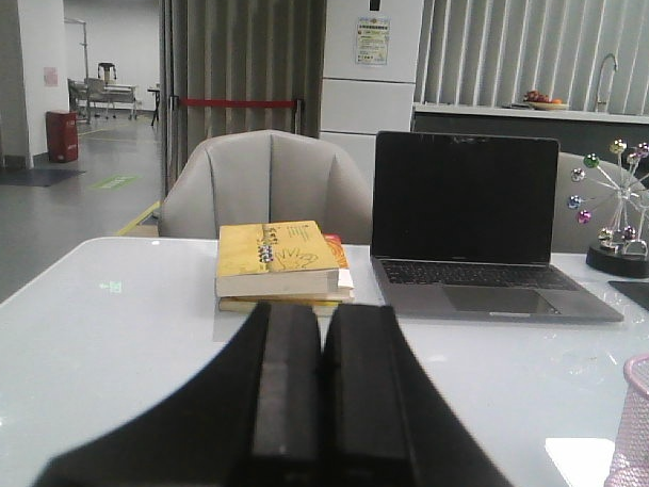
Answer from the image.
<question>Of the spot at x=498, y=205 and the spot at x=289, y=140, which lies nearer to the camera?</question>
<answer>The spot at x=498, y=205.</answer>
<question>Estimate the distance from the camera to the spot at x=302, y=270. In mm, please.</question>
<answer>~615 millimetres.</answer>
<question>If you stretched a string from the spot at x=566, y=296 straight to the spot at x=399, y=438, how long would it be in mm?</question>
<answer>~735 millimetres.</answer>
